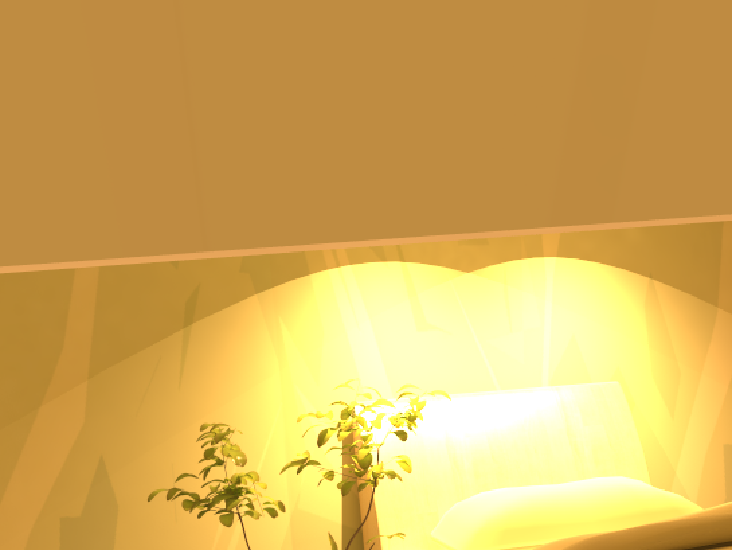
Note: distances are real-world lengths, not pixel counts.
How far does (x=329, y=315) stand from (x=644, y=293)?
124cm

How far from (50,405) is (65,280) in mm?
382

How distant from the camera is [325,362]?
3.94m

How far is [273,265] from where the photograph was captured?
3948 millimetres

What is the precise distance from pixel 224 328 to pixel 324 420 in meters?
0.44

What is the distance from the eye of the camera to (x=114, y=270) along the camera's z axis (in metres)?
3.78

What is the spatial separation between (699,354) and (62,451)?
2326mm

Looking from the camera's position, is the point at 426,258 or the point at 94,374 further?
the point at 426,258

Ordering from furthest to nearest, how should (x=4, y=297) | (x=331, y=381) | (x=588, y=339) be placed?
(x=588, y=339) → (x=331, y=381) → (x=4, y=297)

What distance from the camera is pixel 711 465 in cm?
436

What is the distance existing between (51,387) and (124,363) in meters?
0.22

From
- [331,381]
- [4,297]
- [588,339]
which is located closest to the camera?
[4,297]

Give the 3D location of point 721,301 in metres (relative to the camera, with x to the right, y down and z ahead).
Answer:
(1.37, 0.10, 4.51)

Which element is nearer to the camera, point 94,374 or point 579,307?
point 94,374

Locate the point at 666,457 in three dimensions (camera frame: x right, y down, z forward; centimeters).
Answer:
(111, 67, 431)

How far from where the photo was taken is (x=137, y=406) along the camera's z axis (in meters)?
3.72

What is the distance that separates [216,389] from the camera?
12.5 ft

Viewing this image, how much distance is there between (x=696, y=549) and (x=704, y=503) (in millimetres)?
1849

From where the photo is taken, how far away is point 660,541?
2419 millimetres

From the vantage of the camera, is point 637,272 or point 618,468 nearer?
point 618,468

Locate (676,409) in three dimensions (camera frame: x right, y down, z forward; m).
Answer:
(1.16, 0.50, 4.36)

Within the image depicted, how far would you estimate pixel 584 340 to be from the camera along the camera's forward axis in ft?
14.0

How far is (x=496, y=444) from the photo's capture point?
12.9 ft
